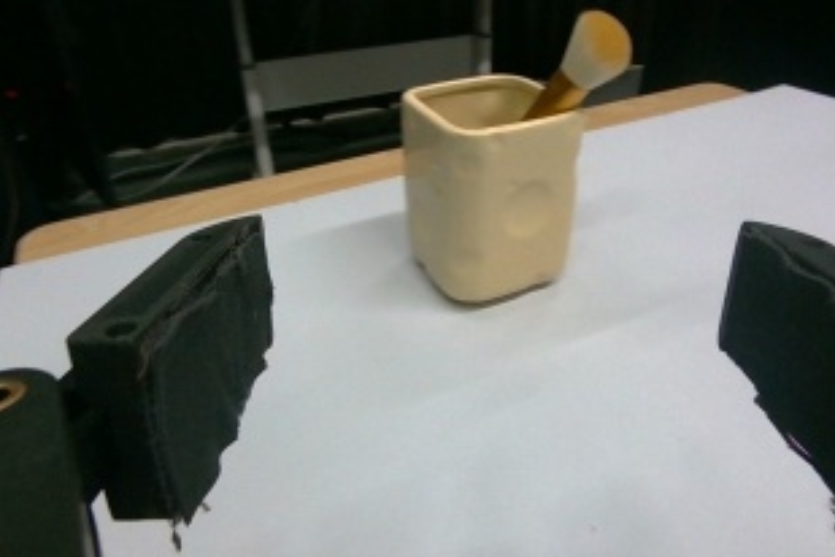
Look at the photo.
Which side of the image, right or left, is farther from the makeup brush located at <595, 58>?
Left.

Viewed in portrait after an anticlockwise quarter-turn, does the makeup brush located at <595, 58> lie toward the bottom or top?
Top.

